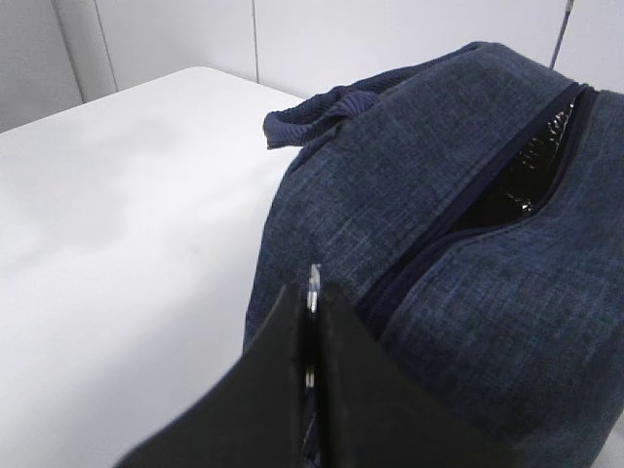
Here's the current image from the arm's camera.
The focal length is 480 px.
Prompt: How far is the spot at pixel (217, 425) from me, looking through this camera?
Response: 2.5 in

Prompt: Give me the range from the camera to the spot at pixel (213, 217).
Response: 17.4 in

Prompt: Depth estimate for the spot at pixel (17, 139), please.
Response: 22.6 in

